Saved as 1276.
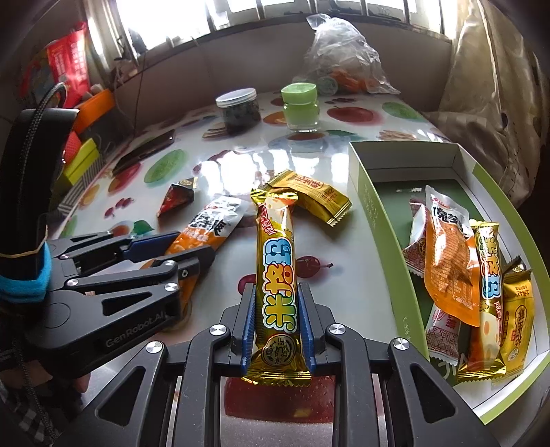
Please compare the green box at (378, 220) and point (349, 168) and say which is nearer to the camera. the green box at (378, 220)
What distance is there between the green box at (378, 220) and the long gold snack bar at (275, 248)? about 7.5 centimeters
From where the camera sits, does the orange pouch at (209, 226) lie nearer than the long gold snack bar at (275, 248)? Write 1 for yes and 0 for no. 0
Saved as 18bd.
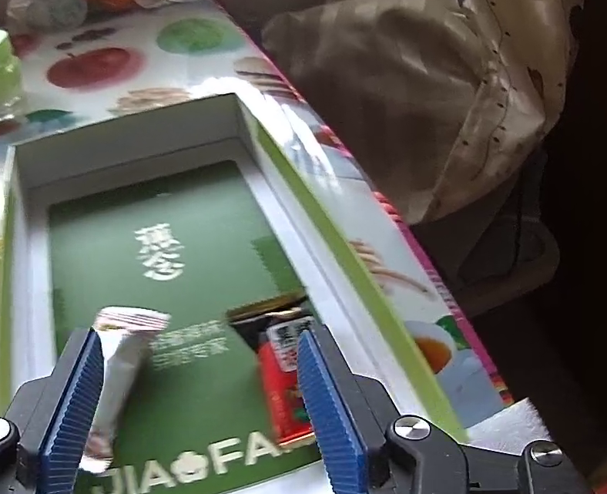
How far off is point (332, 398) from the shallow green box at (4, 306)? about 15.0 centimeters
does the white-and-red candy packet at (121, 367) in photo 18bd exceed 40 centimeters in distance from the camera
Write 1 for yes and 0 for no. 0
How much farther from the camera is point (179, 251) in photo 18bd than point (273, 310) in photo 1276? 13.4 centimeters
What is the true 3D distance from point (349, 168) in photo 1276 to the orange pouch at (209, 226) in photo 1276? about 14.8 centimeters
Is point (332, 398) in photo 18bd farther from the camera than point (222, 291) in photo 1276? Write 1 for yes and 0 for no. 0
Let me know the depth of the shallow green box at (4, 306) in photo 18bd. about 16.8 centimeters
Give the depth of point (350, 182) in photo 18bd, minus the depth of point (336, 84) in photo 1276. -7.8 centimeters
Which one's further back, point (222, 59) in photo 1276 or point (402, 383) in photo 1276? point (222, 59) in photo 1276
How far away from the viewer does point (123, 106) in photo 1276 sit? about 47.1 centimeters
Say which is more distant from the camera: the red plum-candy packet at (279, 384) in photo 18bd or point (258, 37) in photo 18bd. point (258, 37) in photo 18bd
